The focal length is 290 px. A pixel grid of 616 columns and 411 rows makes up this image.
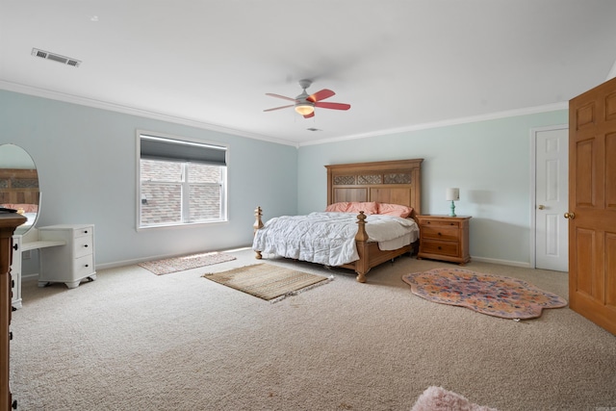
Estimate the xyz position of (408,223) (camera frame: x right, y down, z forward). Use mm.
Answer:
(1703, 310, 4953)

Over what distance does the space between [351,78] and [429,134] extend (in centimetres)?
271

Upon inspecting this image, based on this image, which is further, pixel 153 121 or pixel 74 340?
pixel 153 121

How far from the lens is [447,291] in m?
3.34

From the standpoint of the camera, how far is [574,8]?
208 centimetres

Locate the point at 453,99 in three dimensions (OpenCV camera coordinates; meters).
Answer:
(2.04, -1.48, 4.09)

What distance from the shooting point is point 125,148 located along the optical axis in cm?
455

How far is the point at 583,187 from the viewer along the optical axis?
2.66 metres

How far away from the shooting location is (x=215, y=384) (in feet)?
5.67

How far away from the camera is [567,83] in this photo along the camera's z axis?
3.50 m

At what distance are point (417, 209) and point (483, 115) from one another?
187 cm

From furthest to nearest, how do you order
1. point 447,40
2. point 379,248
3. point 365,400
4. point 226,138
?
point 226,138, point 379,248, point 447,40, point 365,400

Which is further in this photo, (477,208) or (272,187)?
(272,187)

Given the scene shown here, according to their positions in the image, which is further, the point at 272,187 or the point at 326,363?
the point at 272,187

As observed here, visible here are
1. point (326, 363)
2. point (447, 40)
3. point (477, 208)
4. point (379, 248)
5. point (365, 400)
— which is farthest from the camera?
point (477, 208)

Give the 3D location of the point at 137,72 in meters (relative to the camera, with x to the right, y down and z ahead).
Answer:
(-1.88, -1.46, 3.22)

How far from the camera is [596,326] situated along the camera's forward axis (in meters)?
2.44

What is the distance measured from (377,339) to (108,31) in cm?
332

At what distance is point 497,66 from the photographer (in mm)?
3045

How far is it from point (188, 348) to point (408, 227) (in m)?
3.86

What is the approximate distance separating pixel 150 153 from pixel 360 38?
392 centimetres

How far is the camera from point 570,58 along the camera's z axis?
285 centimetres

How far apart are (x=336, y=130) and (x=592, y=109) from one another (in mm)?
3992
